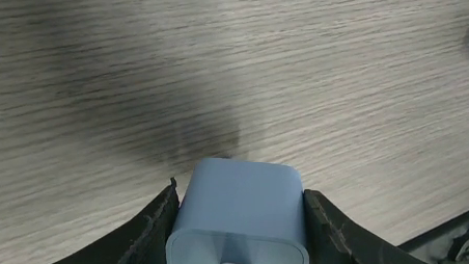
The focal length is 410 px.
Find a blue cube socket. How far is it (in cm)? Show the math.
Pixel: (241, 215)
Edges: (176, 224), (305, 237)
Size in the image = √((305 − 176)² + (237 − 224)²) = 130 px
Real size ≈ 3.8 cm
Distance from the camera = focal length × real size ÷ size in the image = 410 × 3.8 ÷ 130 = 12.0 cm
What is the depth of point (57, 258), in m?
0.154
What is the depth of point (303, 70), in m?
0.163
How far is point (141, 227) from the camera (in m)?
0.106
